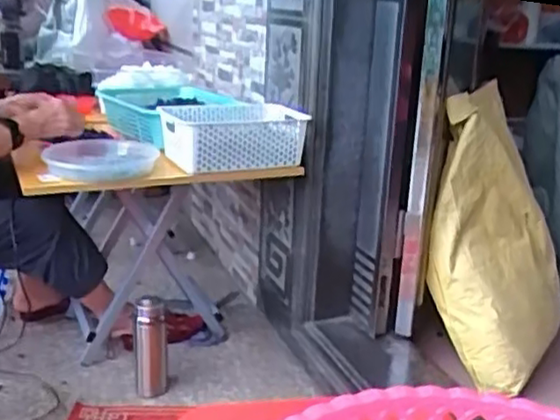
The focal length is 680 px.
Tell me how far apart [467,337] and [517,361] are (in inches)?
5.32

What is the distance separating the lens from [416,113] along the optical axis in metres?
1.64

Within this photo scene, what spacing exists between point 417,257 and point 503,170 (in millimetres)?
316

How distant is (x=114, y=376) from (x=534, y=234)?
1065 millimetres

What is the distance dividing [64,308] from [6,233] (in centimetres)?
38.4

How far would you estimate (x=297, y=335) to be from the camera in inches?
68.29

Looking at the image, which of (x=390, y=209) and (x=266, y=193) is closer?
(x=390, y=209)

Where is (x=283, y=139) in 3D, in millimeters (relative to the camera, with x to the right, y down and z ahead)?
(8, -163, 1573)

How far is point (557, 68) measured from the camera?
2.04 metres

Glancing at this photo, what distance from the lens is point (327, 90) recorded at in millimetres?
1684

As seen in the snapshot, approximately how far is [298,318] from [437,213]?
0.46 metres

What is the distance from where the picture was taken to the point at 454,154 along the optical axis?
1.63 metres

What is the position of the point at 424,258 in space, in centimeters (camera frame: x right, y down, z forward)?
(35.1, 11.9, 165.8)

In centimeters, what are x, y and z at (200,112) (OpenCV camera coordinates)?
(-18.6, -22.9, 161.5)

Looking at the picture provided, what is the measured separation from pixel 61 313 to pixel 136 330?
32.9cm

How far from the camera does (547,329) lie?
1.60 metres

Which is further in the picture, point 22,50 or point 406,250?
point 22,50

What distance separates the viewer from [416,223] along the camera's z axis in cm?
162.1

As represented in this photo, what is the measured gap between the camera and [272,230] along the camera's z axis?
184.7 centimetres

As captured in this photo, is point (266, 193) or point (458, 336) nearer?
point (458, 336)

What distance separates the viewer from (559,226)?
2.08 m

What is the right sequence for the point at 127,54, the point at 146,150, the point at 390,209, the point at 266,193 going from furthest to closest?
1. the point at 127,54
2. the point at 266,193
3. the point at 390,209
4. the point at 146,150

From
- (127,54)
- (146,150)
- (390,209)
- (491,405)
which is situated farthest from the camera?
(127,54)
